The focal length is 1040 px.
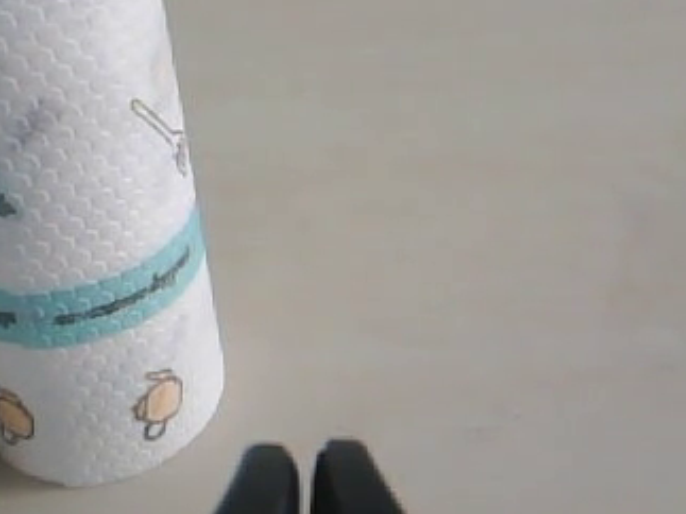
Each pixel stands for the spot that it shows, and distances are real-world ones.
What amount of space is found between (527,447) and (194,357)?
11.1 cm

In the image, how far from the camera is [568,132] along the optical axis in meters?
0.480

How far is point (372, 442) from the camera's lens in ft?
1.127

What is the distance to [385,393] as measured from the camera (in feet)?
1.181

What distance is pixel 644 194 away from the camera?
437 mm

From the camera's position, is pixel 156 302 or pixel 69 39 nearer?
pixel 69 39

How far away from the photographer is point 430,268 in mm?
411

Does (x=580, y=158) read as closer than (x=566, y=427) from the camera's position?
No

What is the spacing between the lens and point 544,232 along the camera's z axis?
423 millimetres

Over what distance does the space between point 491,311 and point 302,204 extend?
106mm

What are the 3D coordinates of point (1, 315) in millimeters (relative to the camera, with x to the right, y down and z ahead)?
(-97, 17, 296)

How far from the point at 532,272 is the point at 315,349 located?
0.296 feet

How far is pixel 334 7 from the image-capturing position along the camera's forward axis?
23.96 inches

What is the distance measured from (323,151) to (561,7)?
0.605 ft

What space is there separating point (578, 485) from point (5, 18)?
0.696ft

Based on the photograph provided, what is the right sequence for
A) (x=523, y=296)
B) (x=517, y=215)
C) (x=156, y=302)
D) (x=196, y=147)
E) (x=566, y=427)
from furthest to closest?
(x=196, y=147) > (x=517, y=215) > (x=523, y=296) > (x=566, y=427) > (x=156, y=302)

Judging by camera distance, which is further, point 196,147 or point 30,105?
point 196,147

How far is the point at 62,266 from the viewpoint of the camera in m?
0.286

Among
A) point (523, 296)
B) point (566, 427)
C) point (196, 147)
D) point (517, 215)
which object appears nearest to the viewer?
point (566, 427)

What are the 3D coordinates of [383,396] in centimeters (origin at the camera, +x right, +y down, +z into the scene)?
(1.4, 4.8, 35.9)

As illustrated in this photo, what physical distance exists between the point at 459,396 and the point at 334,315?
0.204ft

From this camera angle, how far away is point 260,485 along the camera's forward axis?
0.103m

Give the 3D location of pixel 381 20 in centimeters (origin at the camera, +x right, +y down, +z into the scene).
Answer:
(2.2, -13.4, 59.0)
